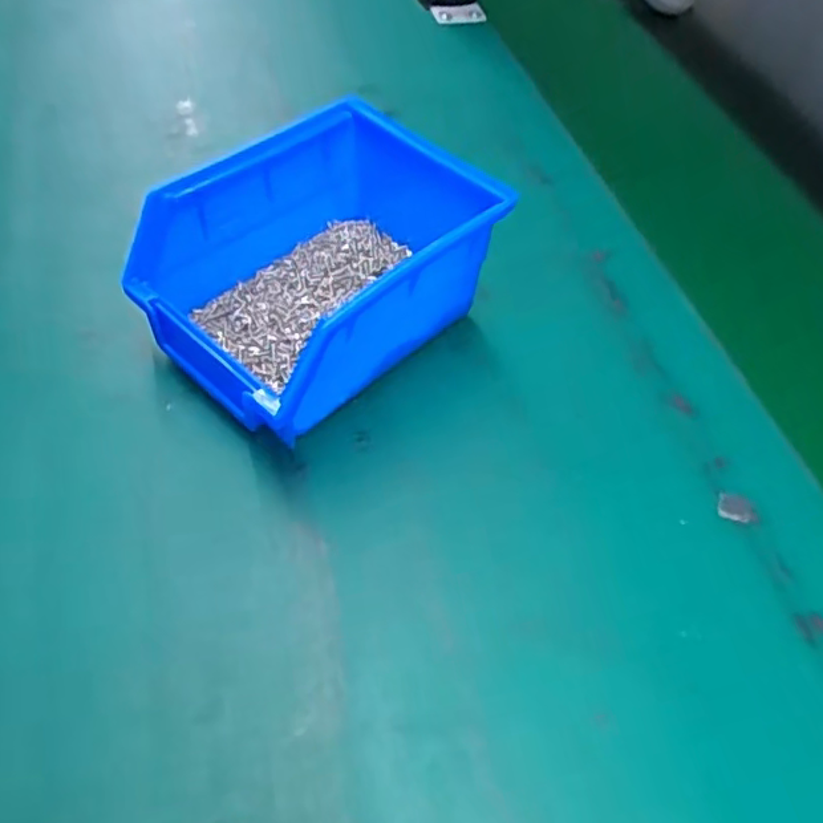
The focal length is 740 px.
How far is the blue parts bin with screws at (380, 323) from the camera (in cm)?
34.1
